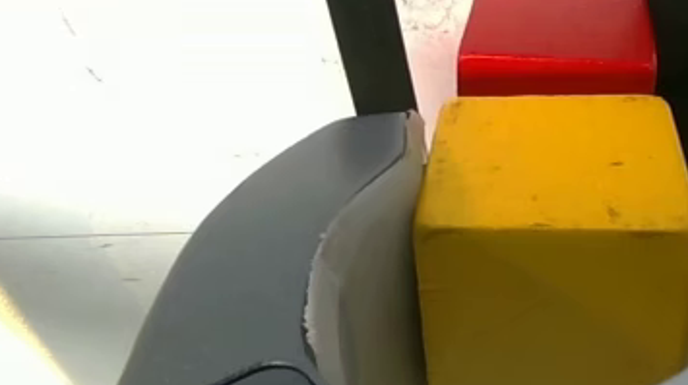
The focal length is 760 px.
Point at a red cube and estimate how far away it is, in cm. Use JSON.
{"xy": [533, 39], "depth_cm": 15.8}
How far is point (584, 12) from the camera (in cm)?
16.9
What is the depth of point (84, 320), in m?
0.294
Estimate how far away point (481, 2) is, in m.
0.176
